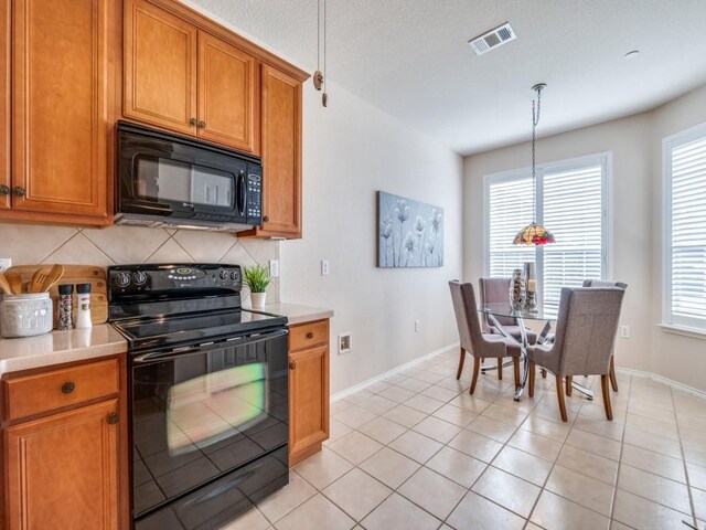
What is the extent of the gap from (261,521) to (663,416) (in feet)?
9.84

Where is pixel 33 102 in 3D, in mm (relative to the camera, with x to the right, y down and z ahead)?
(-1240, -632, 1262)

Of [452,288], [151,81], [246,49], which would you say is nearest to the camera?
[151,81]

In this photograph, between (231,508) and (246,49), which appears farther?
(246,49)

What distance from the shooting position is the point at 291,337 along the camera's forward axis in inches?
73.1

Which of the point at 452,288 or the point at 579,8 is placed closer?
the point at 579,8

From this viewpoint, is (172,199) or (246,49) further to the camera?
(246,49)

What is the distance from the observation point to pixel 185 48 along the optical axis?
1664mm

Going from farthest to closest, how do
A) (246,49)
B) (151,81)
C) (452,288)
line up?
1. (452,288)
2. (246,49)
3. (151,81)

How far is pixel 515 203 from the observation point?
14.1 ft

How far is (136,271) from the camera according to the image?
168 centimetres

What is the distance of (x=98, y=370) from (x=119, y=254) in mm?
721

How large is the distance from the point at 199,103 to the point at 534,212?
394cm

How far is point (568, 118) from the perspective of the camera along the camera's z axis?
3.51m

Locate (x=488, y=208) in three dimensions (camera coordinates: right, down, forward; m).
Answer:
(1.90, -0.80, 4.56)

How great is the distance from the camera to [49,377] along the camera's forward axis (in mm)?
1097

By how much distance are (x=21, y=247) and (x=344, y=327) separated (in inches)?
84.2

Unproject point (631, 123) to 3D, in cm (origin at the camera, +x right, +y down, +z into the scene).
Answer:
(296, -151, 346)

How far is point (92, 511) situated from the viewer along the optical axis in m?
1.20

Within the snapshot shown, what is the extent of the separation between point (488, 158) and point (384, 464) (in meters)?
4.11

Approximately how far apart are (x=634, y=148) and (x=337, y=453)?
4.16 m

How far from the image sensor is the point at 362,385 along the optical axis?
311cm

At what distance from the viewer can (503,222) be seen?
4402 millimetres
